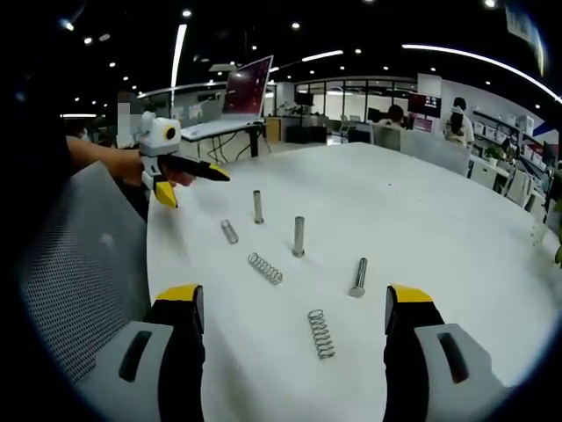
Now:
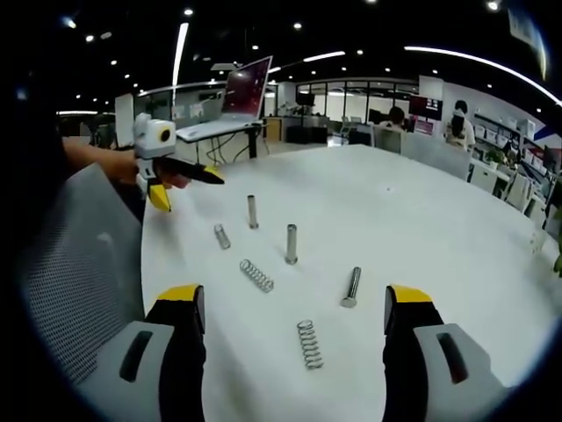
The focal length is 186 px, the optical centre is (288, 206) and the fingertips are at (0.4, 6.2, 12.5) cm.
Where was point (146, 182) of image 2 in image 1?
[151, 179]
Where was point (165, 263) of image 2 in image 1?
[170, 259]
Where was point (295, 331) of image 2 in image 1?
[306, 321]
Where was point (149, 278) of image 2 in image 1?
[155, 274]
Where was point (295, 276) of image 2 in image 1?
[303, 268]
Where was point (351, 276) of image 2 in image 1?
[358, 266]
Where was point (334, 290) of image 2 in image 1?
[341, 280]
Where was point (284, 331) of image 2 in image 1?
[293, 322]
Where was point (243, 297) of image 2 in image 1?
[252, 290]
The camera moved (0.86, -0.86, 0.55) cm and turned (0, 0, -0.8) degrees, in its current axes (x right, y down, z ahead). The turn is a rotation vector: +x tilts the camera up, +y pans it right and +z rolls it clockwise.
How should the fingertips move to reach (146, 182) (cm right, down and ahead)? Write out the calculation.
Match in image 1: (151, 179)
Lens distortion: too large to triangulate
Estimated depth: about 22.9 cm
Right of the camera: about -22.4 cm
Down from the camera: about -3.8 cm
From the fingertips = (right, down, depth) - fingertips = (-22.4, -3.8, 22.9) - (0.4, 6.2, 12.5) = (-22.8, -10.0, 10.4) cm
Between the fingers? no
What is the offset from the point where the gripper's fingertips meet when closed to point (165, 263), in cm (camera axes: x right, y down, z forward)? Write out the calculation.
Match in image 1: (170, 259)
Lens distortion: too large to triangulate
Estimated depth: about 22.7 cm
Right of the camera: about -18.5 cm
Down from the camera: about 8.5 cm
From the fingertips = (right, down, depth) - fingertips = (-18.5, 8.5, 22.7) - (0.4, 6.2, 12.5) = (-18.9, 2.3, 10.2) cm
Between the fingers? no
